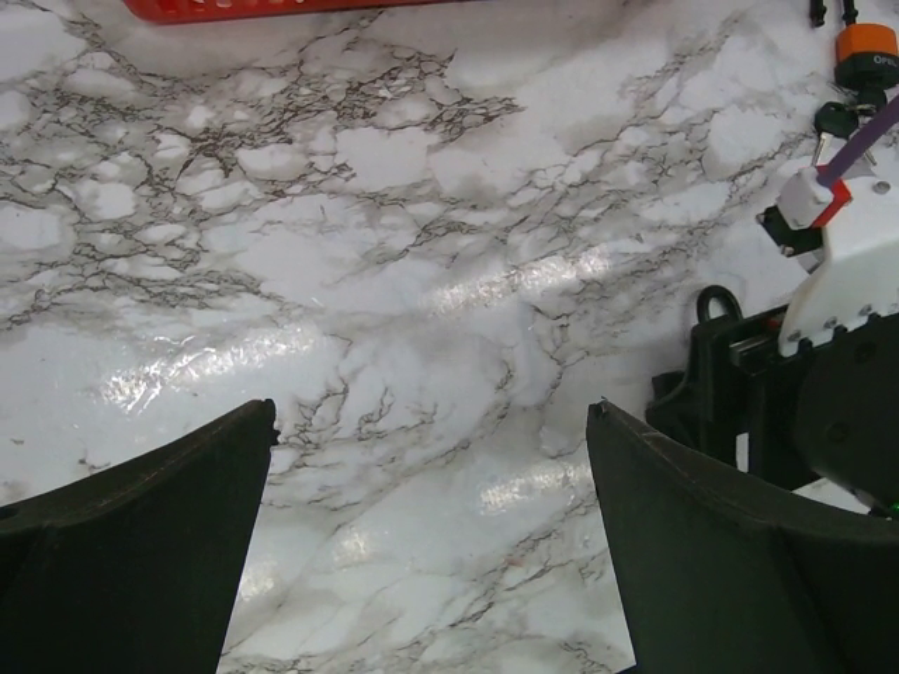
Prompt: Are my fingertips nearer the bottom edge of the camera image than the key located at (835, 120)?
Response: yes

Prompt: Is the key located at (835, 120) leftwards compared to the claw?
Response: no

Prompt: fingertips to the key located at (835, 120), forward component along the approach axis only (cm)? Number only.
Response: 31.4

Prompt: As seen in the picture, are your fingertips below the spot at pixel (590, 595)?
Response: no

